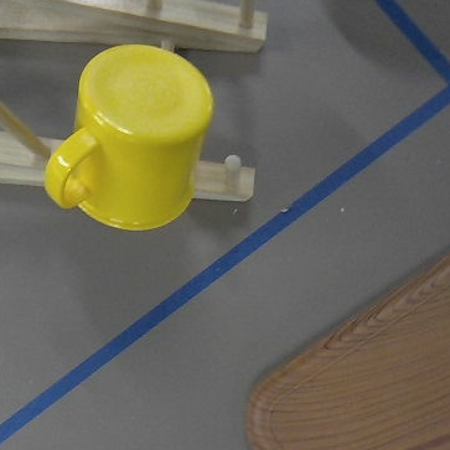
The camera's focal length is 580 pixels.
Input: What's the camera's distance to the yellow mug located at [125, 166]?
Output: 27.8 cm.
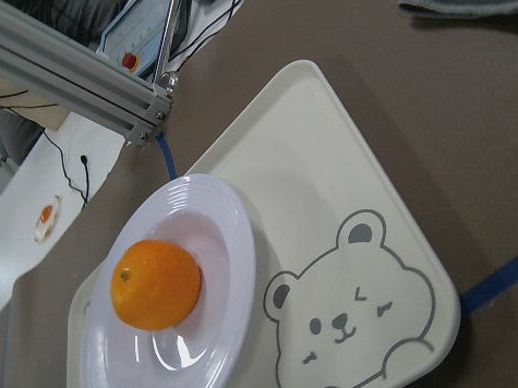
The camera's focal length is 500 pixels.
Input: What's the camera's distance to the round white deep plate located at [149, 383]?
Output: 43.2 cm.
